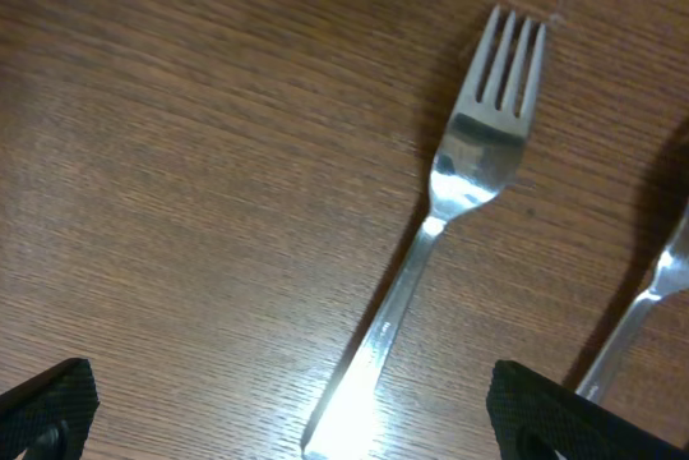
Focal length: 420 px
left/right shift for the fork near [479, 153] (centimetres; count right as positive): 6
required lateral move for the slim metal utensil near [678, 263]: right
the fork near [479, 153] offset from the jaw tips along pointing direction (centimetres): 6
